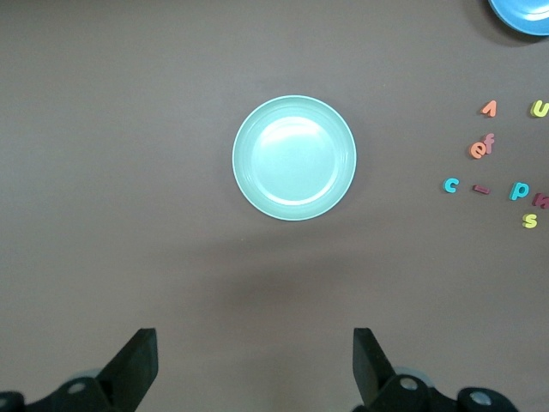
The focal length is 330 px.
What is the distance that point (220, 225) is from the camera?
22.31 inches

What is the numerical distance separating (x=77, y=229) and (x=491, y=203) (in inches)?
28.12

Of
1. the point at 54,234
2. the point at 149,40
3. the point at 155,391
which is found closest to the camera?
the point at 149,40

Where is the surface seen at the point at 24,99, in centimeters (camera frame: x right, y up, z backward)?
(-40.6, 17.6, -52.9)

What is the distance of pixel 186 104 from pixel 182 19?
0.423 feet

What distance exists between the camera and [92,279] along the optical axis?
0.58 metres

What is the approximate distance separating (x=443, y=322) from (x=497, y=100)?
39.4cm

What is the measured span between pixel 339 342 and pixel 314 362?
59 millimetres

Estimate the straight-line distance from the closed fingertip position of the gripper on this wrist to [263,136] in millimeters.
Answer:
416

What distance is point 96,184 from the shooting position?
1.811 ft

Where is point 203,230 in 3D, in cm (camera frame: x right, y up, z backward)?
(-12.5, -3.5, -56.7)

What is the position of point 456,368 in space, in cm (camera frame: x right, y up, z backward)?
(33.5, -29.7, -61.5)

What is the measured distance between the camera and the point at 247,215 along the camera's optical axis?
565 millimetres

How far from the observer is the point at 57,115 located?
53.4 cm

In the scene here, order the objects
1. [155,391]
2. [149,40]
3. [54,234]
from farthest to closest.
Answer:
[155,391]
[54,234]
[149,40]

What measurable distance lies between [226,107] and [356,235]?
30.6 cm

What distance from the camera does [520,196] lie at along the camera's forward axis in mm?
566

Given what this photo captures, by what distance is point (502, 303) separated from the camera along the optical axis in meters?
0.60

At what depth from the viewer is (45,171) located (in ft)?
1.79

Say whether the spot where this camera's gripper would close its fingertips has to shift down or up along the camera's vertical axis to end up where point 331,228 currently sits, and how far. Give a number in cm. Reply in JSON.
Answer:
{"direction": "up", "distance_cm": 3.0}

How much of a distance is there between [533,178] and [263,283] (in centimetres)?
49.8

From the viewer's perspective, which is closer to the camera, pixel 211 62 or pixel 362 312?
pixel 211 62

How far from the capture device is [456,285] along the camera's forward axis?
592 millimetres

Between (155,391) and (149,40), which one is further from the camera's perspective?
(155,391)

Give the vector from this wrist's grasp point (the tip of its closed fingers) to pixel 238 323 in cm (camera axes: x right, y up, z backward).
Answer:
(-6.0, -14.0, -42.9)

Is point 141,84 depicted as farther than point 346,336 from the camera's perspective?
No

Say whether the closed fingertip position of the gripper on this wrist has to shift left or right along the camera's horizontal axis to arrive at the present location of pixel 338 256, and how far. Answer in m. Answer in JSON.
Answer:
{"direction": "right", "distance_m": 0.117}
